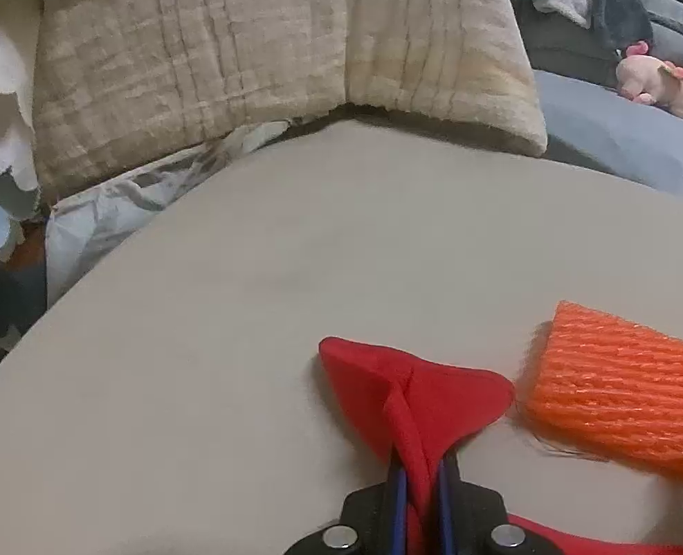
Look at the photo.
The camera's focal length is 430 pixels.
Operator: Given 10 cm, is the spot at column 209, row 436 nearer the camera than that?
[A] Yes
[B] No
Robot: B
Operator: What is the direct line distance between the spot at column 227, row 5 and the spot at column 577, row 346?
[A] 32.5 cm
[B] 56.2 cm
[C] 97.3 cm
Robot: A
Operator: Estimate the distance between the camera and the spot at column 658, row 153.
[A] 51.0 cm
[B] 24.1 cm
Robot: A
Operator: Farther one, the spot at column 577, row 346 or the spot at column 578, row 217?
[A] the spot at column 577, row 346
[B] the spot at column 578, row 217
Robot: B
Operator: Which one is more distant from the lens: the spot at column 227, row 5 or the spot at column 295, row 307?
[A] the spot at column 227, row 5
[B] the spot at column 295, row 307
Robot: A
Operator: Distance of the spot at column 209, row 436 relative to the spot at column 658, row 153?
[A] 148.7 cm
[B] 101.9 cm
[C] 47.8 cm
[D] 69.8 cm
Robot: D
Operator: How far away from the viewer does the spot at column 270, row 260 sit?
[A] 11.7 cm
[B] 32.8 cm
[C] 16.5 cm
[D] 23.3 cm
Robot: D
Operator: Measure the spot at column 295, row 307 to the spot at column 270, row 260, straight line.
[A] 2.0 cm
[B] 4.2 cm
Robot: B
